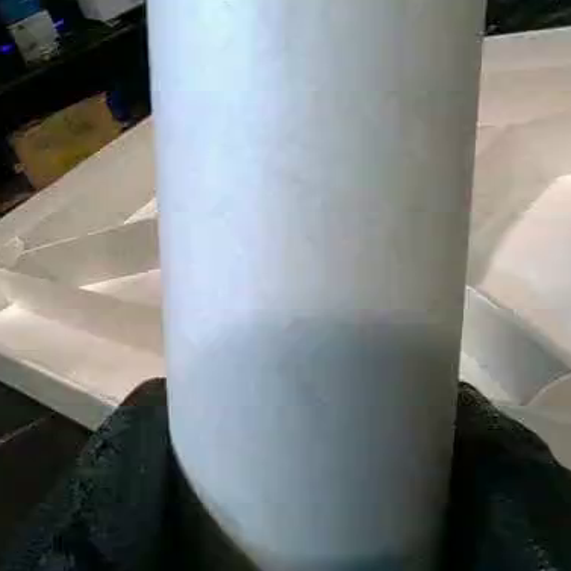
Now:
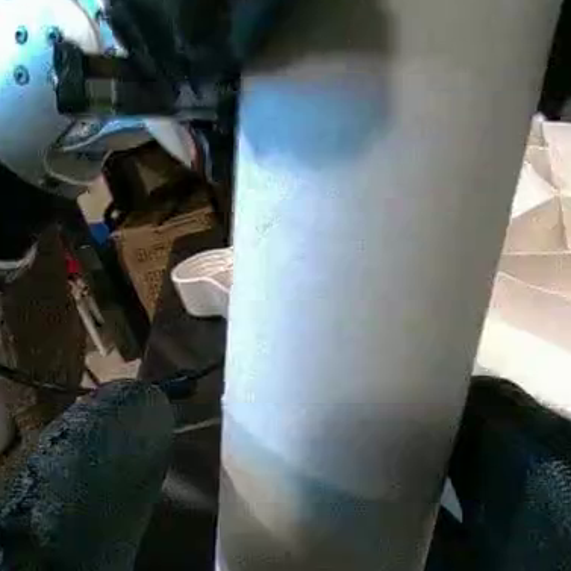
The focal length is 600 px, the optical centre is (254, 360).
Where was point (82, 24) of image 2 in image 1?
out of view
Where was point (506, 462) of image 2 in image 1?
on the gripper
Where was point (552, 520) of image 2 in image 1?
on the gripper
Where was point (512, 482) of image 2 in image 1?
on the gripper
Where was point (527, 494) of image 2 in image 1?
on the gripper
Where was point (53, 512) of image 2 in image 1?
on the gripper
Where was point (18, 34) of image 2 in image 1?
out of view
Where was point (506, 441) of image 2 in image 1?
on the gripper
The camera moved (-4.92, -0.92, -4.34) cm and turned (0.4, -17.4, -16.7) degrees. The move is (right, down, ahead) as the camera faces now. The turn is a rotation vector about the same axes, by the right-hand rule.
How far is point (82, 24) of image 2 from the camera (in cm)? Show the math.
Same point in image 1: out of view, so can't triangulate
Depth by eye ≈ 19.4 cm
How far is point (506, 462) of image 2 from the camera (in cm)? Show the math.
Same point in image 1: it moves with the camera, so can't triangulate
Depth by eye ≈ 7.8 cm
